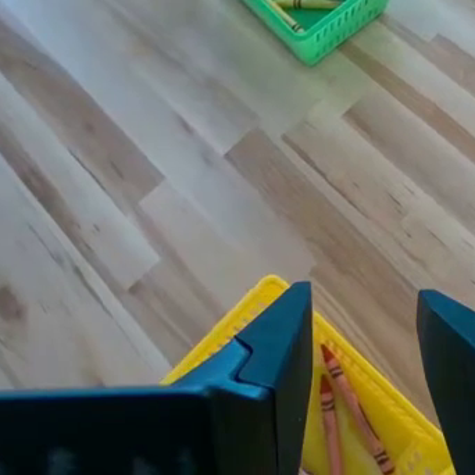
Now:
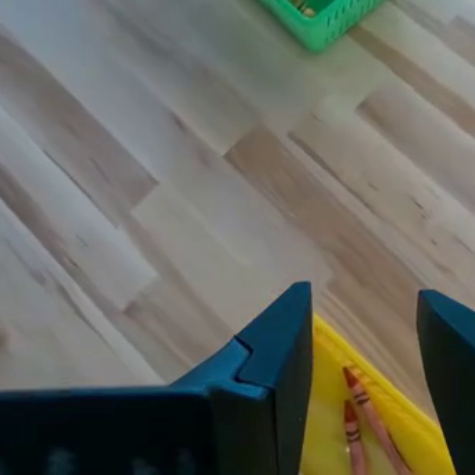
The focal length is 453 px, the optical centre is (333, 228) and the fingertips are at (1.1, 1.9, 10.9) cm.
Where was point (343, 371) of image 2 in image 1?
[321, 348]
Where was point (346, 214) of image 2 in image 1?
[330, 209]
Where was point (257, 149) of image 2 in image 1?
[253, 150]
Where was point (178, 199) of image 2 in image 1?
[182, 192]
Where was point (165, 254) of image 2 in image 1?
[168, 241]
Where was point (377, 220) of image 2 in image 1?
[358, 215]
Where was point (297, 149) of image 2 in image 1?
[290, 150]
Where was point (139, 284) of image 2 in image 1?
[144, 266]
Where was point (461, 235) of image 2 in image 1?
[435, 229]
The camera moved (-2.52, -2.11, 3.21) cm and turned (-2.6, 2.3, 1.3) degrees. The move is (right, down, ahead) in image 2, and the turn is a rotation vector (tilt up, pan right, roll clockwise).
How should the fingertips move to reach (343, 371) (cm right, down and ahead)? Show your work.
Match in image 1: (321, 348)
Lens distortion: small
Corrected for the turn = (321, 348) rotated by (2.6, -2.3, -1.3) degrees = (305, 327)
Parallax in y = 327 - 371 = -44 px
Pixels from centre = 327 - 228 = 99 px
Depth = (focal length * move down - pixels from centre * move ahead) / parallax = (453 * (-2.11) - 99 * 3.21) / (-44) = (-955.83 - 317.79) / (-44) = -1273.62 / (-44) = 28.9 cm
Right of the camera = (x - centre x) * depth / focal length = (343 - 333) * 28.9 / 453 = 0.6 cm
Down from the camera = (y - centre y) * depth / focal length = (371 - 228) * 28.9 / 453 = 9.1 cm
Offset = (right, down, depth) - fingertips = (0.6, 9.1, 28.9) - (1.1, 1.9, 10.9) = (-0.5, 7.2, 18.0) cm
If I closed now, would that point be between the fingertips? no
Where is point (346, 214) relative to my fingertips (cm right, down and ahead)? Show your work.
Match in image 1: (330, 209)
Lens distortion: small
Corrected for the turn = (330, 209) rotated by (2.6, -2.3, -1.3) degrees = (311, 189)
Parallax in x = 311 - 346 = -35 px
Pixels from centre = 311 - 333 = -22 px
Depth = (focal length * move right - pixels from centre * move ahead) / parallax = (453 * (-2.52) - (-22) * 3.21) / (-35) = (-1141.56 - (-70.62)) / (-35) = -1070.94 / (-35) = 30.6 cm
Right of the camera = (x - centre x) * depth / focal length = (346 - 333) * 30.6 / 453 = 0.9 cm
Down from the camera = (y - centre y) * depth / focal length = (214 - 228) * 30.6 / 453 = -0.9 cm
Offset = (right, down, depth) - fingertips = (0.9, -0.9, 30.6) - (1.1, 1.9, 10.9) = (-0.2, -2.8, 19.7) cm
If I closed now, would that point be between the fingertips? no
